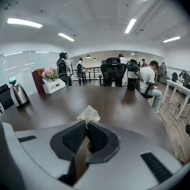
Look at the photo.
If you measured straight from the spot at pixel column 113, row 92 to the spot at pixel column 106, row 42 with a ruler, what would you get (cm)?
455.9 centimetres

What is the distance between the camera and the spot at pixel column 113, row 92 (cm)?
41.8 centimetres

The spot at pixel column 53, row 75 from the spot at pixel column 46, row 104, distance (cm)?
36.6 centimetres

